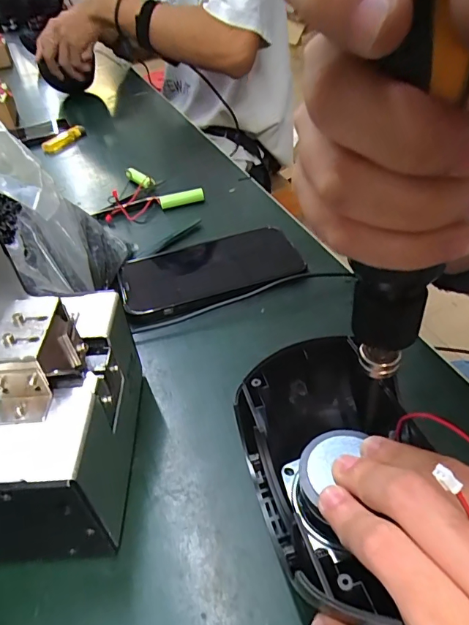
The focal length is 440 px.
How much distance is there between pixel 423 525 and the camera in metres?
0.137

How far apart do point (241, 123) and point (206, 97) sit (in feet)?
0.280

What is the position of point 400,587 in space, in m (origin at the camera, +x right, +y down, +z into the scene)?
(0.049, 0.081, 0.130)

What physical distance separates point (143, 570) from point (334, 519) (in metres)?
0.108

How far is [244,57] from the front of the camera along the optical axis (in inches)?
27.47

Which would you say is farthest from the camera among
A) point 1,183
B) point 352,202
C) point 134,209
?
point 134,209

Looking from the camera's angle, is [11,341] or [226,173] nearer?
[11,341]

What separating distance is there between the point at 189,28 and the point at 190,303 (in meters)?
0.496

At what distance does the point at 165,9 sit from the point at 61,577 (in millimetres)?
745

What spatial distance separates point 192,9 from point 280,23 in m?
0.166

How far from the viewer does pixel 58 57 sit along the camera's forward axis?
808mm

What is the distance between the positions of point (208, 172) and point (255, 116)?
0.367m

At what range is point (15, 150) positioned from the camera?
0.264 meters

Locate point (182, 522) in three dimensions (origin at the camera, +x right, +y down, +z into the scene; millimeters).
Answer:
(-28, 113, 236)

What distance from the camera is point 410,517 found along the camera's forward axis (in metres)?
0.140

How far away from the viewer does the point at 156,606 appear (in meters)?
0.208

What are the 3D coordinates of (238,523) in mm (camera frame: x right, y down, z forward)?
(2, 112, 233)

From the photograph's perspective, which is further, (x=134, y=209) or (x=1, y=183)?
(x=134, y=209)

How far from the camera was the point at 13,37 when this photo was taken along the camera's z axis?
1.701m

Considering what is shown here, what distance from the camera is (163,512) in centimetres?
24.0

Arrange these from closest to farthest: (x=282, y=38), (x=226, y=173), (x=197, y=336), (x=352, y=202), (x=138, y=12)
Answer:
(x=352, y=202) < (x=197, y=336) < (x=226, y=173) < (x=138, y=12) < (x=282, y=38)

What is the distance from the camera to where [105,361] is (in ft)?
0.766

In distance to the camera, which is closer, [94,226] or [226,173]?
[94,226]
